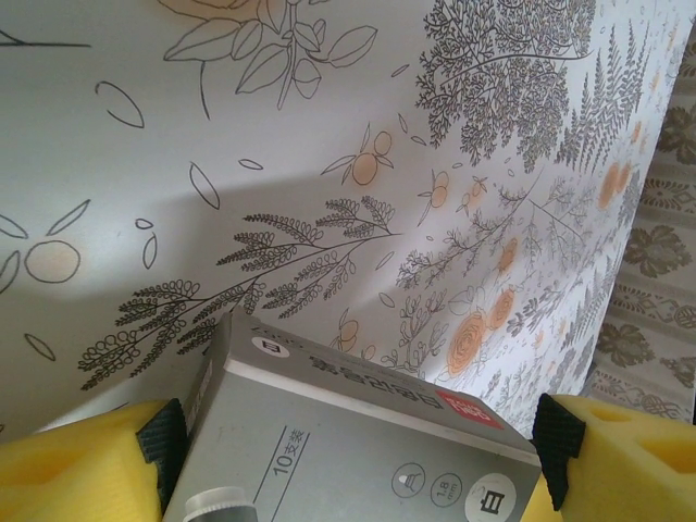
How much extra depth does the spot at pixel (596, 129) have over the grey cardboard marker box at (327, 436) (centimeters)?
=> 19.6 centimeters.
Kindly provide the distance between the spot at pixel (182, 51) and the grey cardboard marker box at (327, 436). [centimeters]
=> 8.8 centimeters.
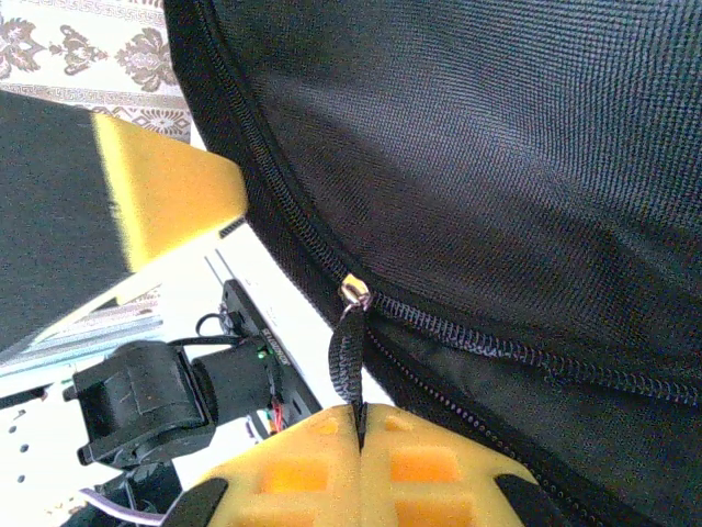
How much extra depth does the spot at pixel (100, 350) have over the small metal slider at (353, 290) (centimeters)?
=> 54.2 centimeters.
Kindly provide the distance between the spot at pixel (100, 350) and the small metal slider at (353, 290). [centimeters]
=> 68.6 centimeters.
